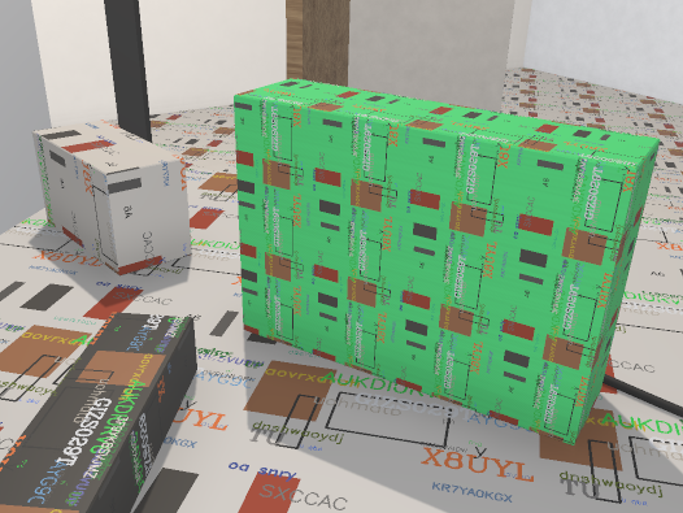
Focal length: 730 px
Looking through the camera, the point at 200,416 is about 15.6 inches away.
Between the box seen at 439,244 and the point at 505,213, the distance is 1.6 inches.
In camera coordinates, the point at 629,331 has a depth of 19.3 inches.
